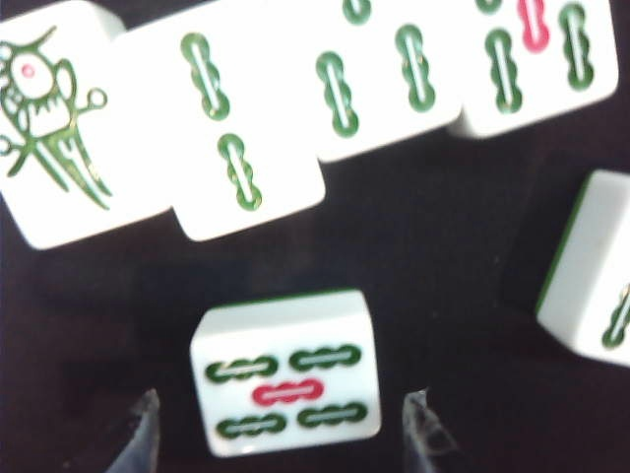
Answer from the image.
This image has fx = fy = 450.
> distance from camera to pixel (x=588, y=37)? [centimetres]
9.7 cm
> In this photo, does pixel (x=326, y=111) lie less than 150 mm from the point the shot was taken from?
yes
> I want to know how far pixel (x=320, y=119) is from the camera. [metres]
0.098 m
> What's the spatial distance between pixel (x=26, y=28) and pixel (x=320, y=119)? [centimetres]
6.3 cm
